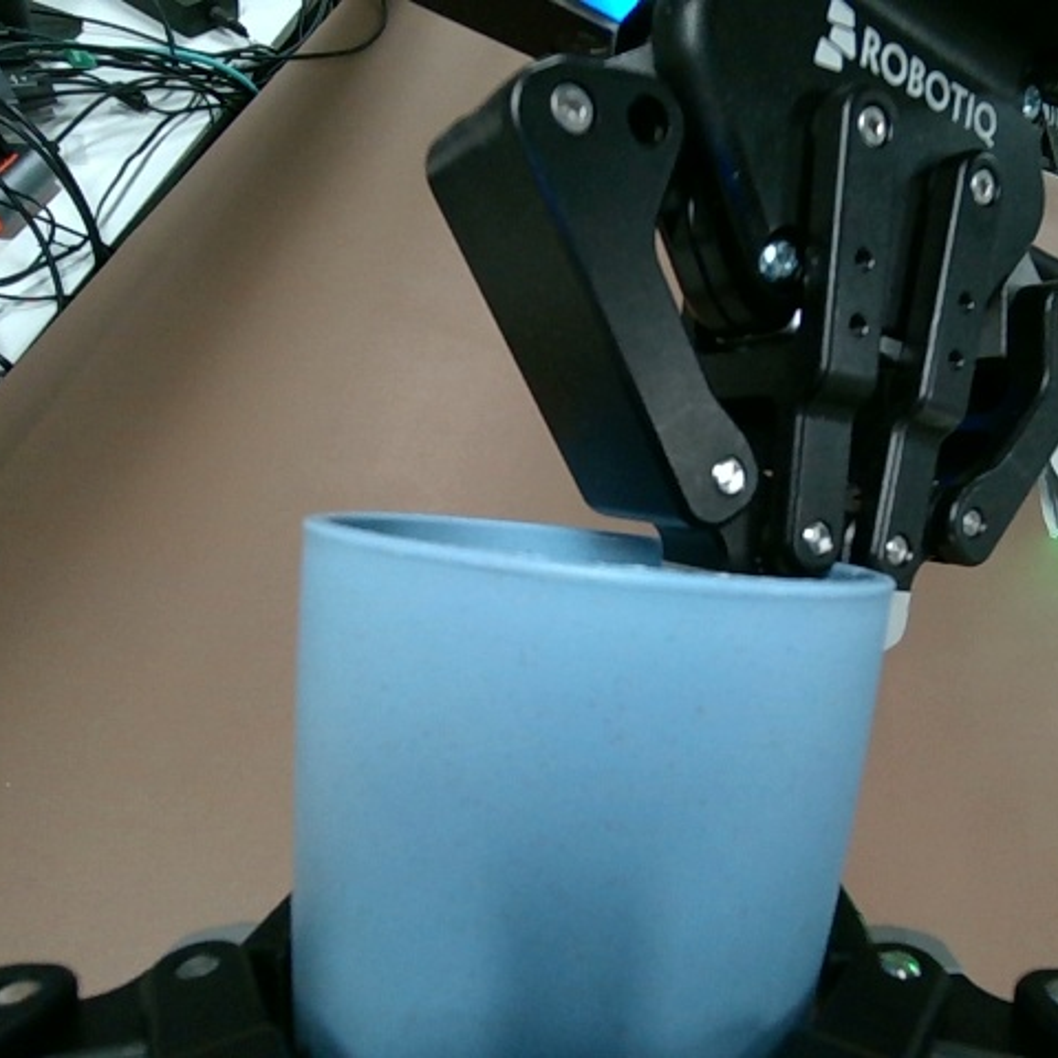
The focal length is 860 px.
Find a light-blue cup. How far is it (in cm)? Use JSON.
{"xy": [580, 750], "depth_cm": 9.1}
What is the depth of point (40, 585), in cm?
56.8
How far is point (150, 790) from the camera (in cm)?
52.0
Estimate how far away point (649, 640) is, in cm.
9.0
